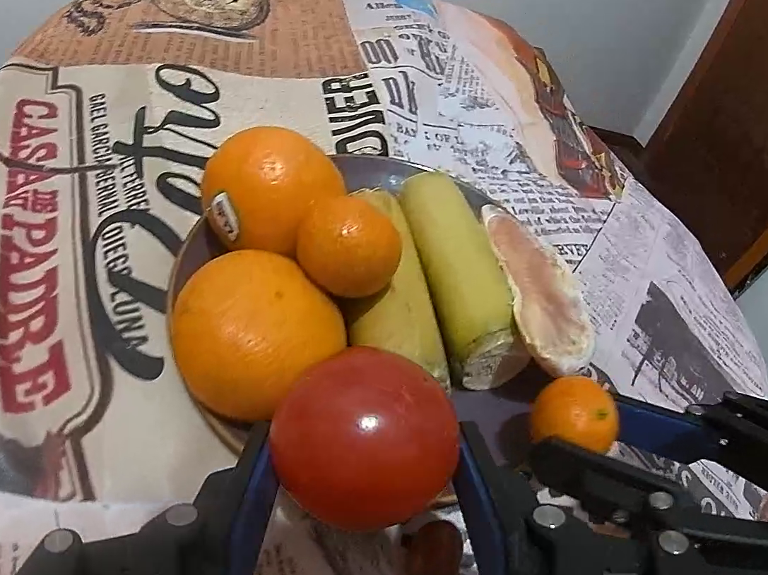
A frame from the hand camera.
Operator: Suppose a leash fixed at the camera lets a toy go as far as the small mandarin @ (349,244) at most. Could the toy get to the red tomato @ (362,435)?
A) no
B) yes
Robot: B
Operator: To back away from the printed newspaper-pattern cloth @ (35,262), should the gripper move toward the right or left side of the image?
A) right
B) left
Robot: A
